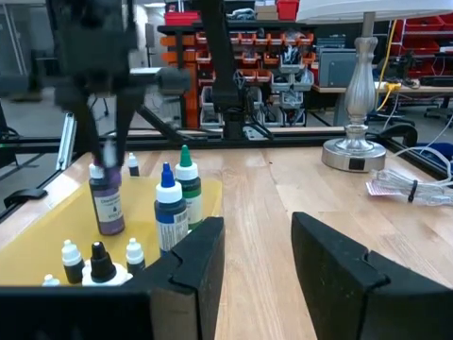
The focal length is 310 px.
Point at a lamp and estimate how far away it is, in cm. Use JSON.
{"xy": [352, 154], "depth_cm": 59.3}
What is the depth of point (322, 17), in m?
0.54
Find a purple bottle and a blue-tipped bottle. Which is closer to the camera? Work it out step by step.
Purple bottle: at (105, 185), depth ≈ 37.6 cm
Blue-tipped bottle: at (169, 204), depth ≈ 31.3 cm
Compare the depths: 31.3 < 37.6
Answer: blue-tipped bottle
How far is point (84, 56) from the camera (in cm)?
27.9
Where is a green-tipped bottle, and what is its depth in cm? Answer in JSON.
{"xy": [186, 170], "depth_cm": 36.3}
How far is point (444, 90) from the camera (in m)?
2.18
